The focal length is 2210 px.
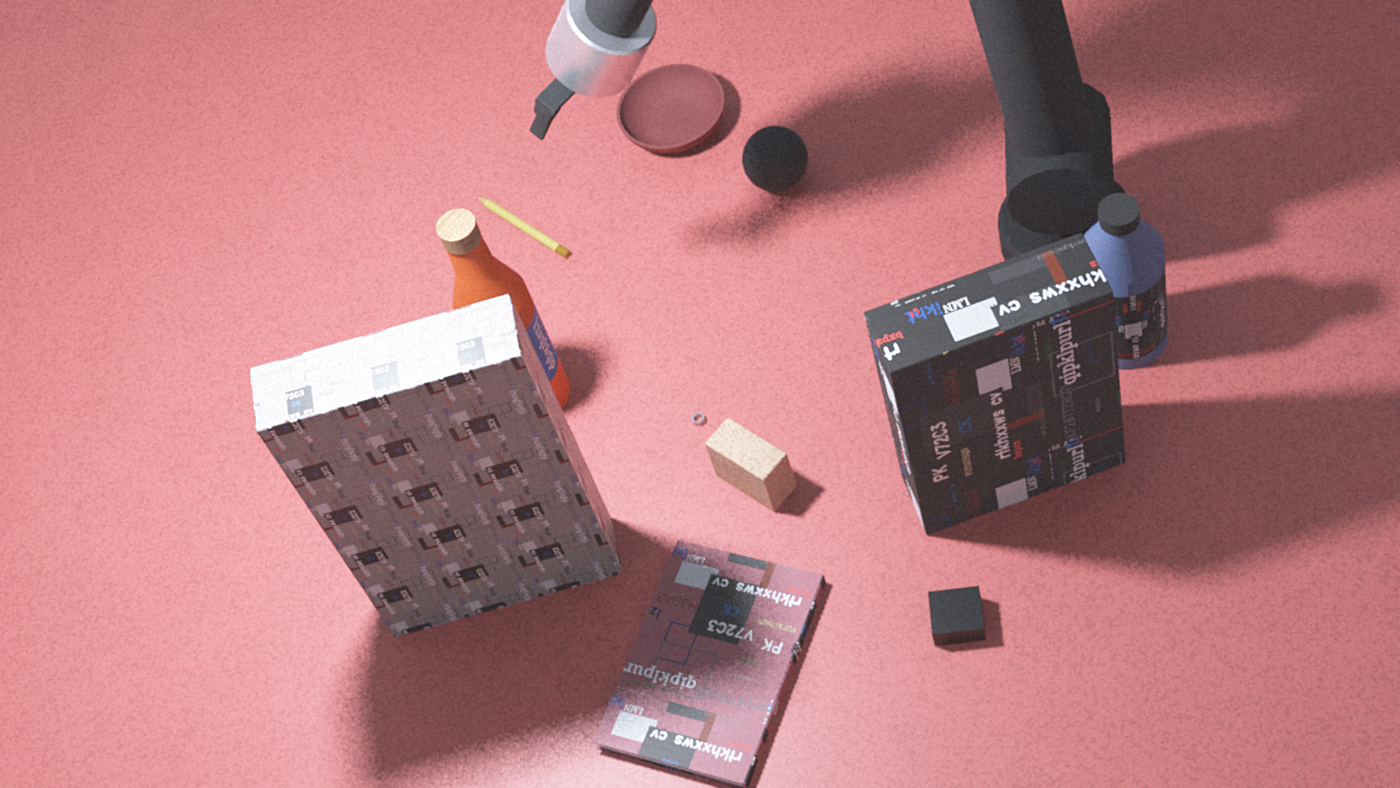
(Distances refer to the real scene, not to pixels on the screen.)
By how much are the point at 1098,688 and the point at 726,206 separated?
1.818 ft

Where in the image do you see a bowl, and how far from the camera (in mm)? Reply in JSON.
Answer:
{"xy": [670, 108], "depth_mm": 1970}

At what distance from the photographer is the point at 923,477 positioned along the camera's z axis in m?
1.617

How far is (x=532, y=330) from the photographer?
68.18 inches

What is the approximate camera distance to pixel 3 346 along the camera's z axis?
197.5 cm

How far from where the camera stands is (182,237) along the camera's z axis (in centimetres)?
200.6

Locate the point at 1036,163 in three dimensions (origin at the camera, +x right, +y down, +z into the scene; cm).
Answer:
(25.5, -17.5, 167.5)

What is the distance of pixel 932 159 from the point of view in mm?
1884

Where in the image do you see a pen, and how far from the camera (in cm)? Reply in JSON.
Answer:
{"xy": [525, 227], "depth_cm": 192.2}

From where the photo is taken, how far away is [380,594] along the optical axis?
1.672m

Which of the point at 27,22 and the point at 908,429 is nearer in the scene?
the point at 908,429

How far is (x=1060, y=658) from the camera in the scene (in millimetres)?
1606

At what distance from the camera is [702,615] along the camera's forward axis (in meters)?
1.670

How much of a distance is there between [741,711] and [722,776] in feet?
0.171

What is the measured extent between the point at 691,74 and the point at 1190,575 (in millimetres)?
654

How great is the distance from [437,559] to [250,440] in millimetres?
294

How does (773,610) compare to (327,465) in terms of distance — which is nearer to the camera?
(327,465)

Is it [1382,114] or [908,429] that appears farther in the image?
[1382,114]

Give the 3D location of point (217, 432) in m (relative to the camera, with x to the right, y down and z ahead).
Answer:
(-0.410, 0.033, 1.874)
